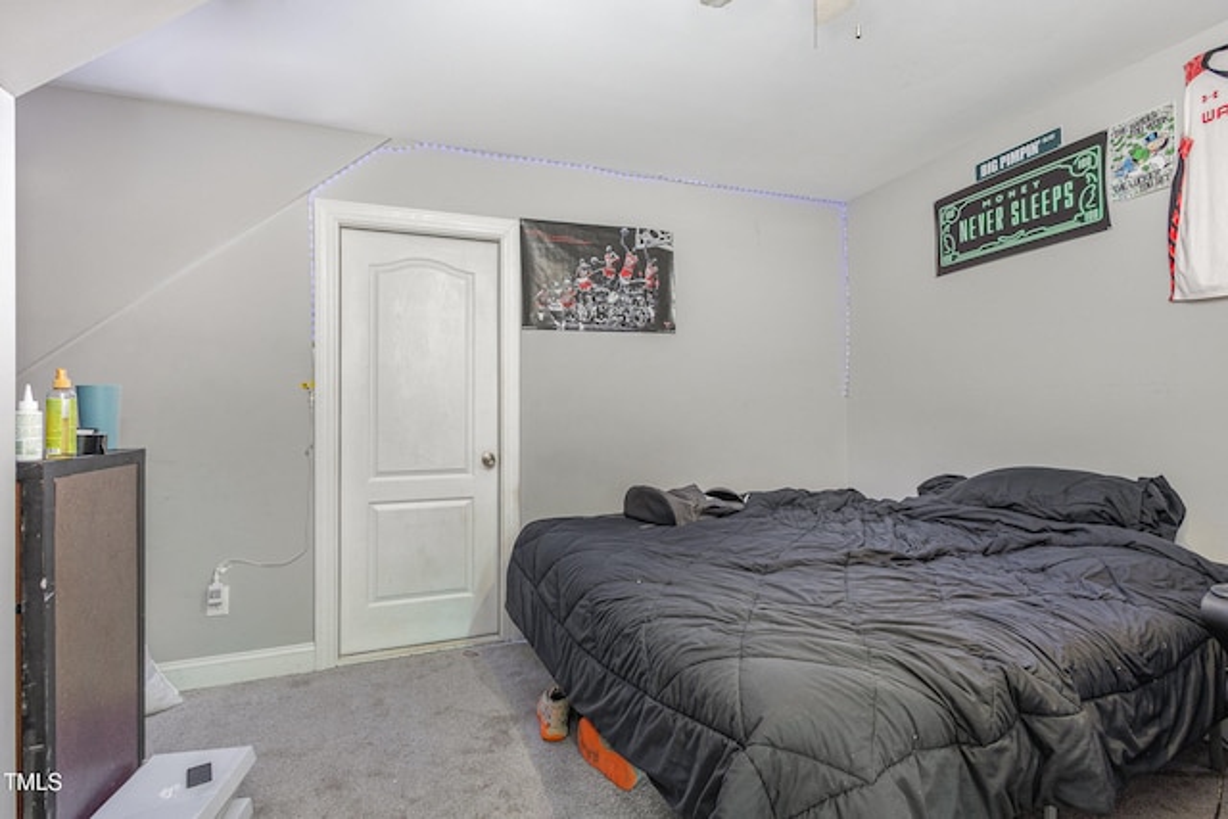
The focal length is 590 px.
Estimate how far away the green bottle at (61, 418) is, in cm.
133.1
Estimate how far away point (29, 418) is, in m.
1.26
